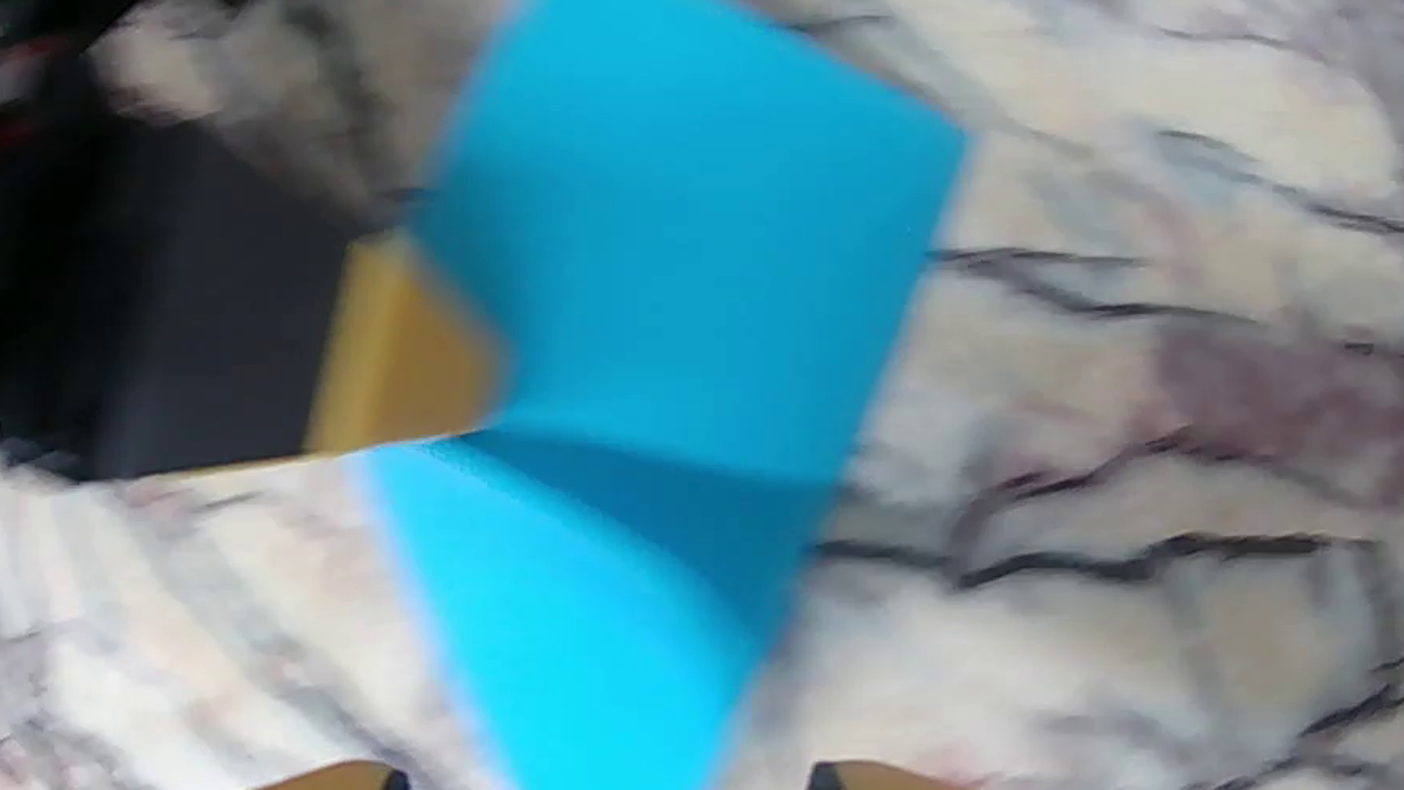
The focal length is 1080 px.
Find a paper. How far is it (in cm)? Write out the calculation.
Position in the image: (682, 210)
Edges: (479, 713), (760, 21)
Size in pixels = √((760 - 479)² + (713 - 21)²) = 747 px
True size ≈ 15.3 cm
Distance = focal length · true size / size in pixels = 1080 · 15.3 / 747 = 22.1 cm
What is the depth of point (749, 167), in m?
0.211
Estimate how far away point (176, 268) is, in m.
0.152
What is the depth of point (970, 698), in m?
0.186
